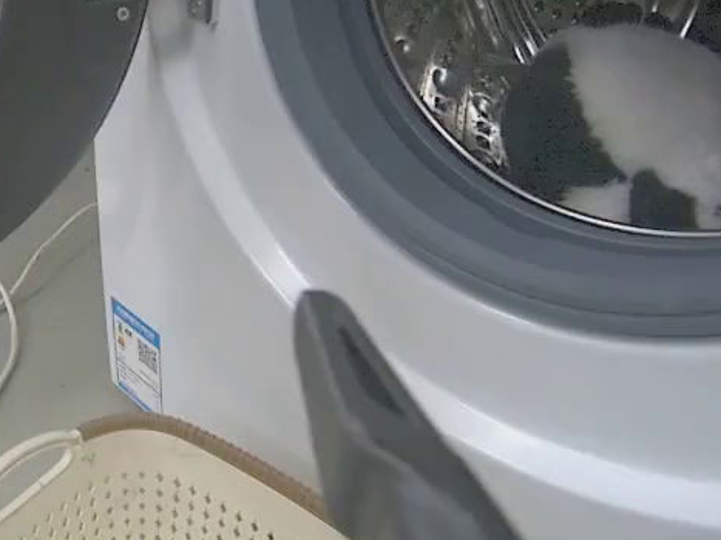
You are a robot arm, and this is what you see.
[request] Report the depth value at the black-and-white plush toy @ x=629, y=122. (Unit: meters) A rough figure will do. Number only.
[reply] 0.56
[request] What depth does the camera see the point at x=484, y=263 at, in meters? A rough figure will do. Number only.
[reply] 0.42
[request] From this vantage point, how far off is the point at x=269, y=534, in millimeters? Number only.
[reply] 525
